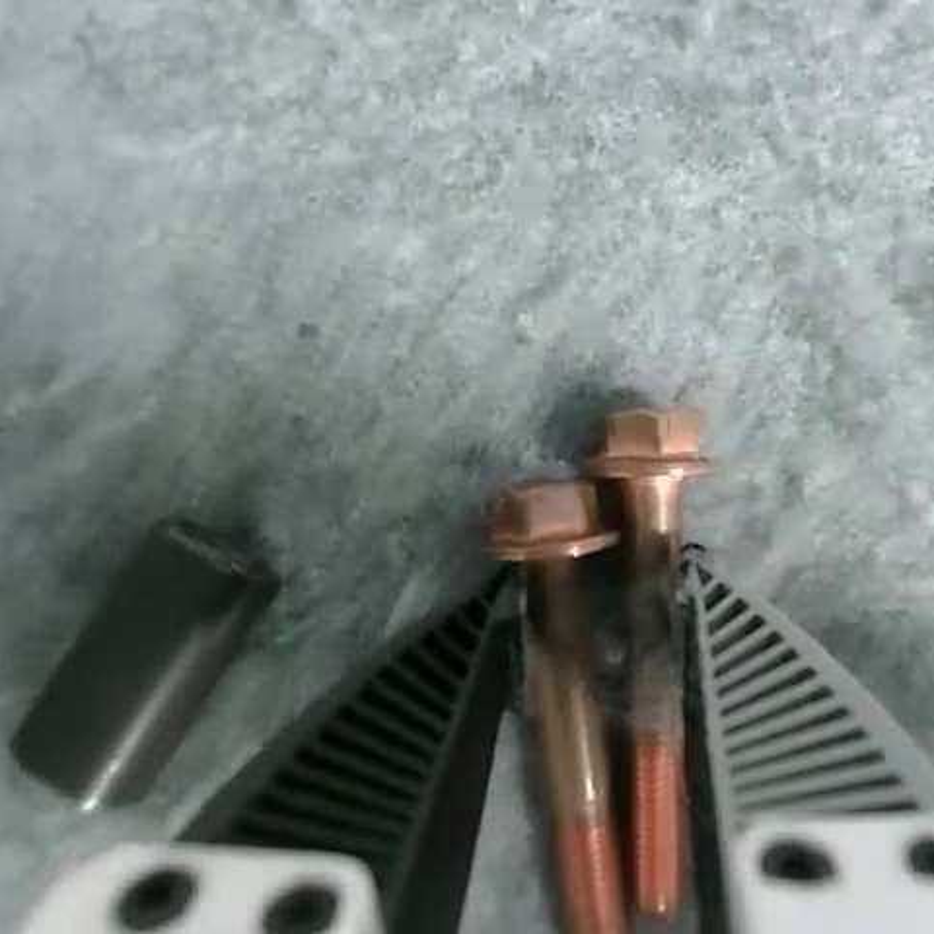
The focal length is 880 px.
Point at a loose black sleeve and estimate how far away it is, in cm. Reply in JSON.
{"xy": [135, 662], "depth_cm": 10.5}
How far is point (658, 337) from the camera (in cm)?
13.0
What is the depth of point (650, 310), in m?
0.129
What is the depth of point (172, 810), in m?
0.117
